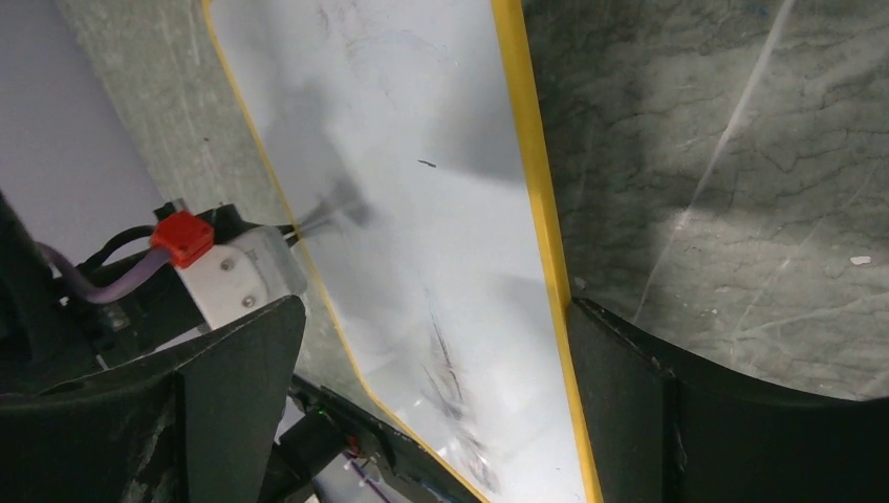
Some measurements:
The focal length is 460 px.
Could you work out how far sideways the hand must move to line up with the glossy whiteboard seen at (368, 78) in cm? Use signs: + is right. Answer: -3.5
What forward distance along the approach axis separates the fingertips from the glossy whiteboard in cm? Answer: 12.1
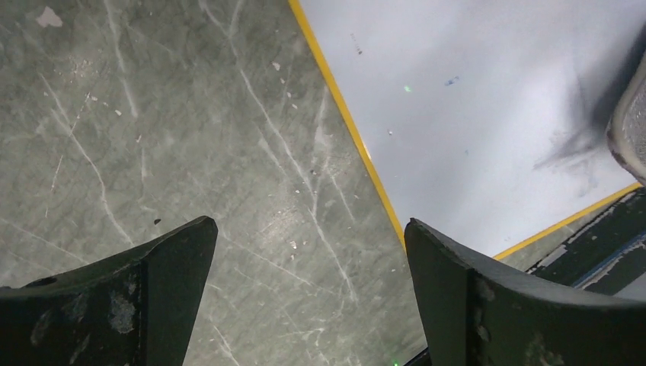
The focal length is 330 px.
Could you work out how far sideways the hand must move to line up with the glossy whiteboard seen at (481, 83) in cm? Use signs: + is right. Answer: 12.8
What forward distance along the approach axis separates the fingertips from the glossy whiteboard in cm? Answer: 14.2
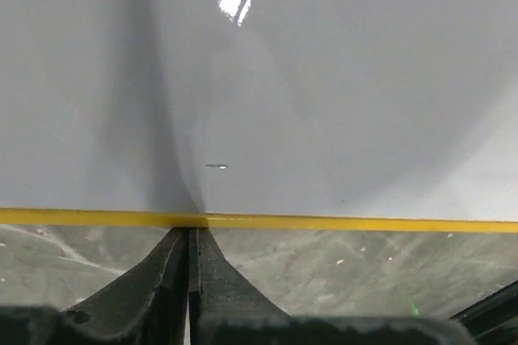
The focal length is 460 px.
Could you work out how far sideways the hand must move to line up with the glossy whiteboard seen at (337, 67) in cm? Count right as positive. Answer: 3.6
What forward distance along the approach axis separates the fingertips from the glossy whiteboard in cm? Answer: 0.6
